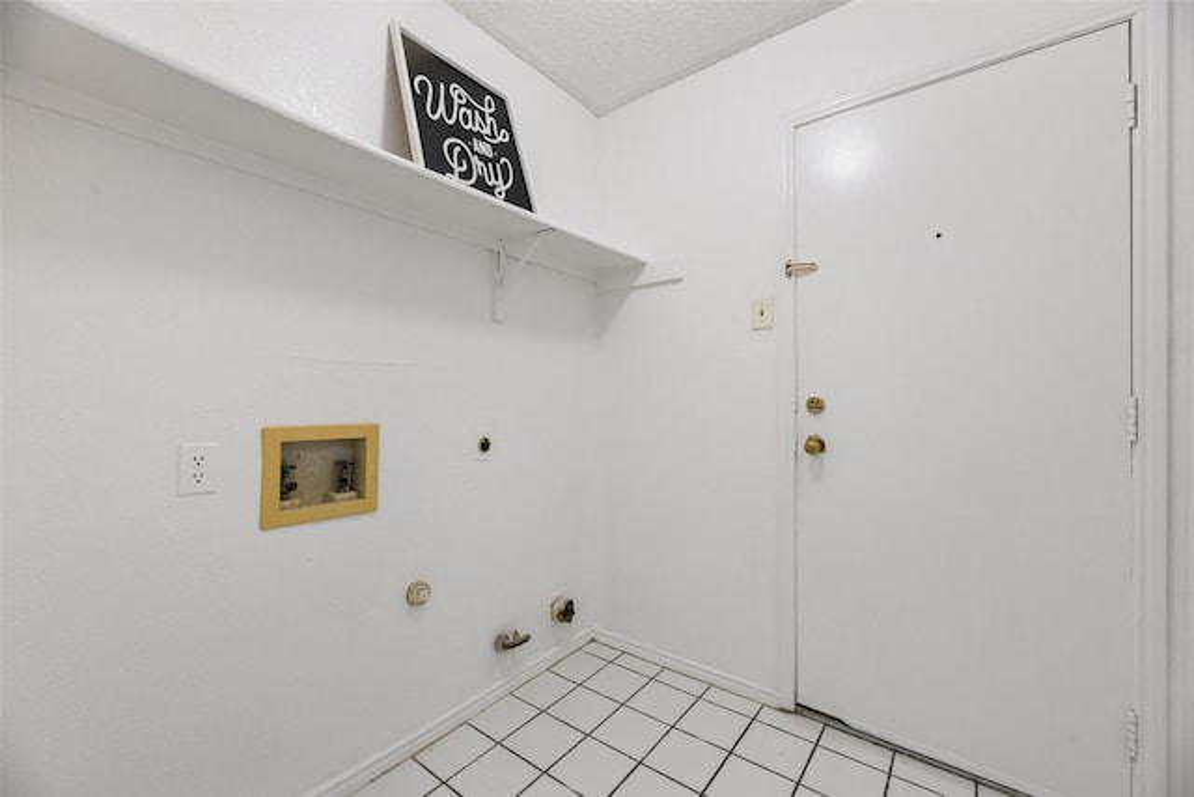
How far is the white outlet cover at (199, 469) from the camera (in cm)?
106.8
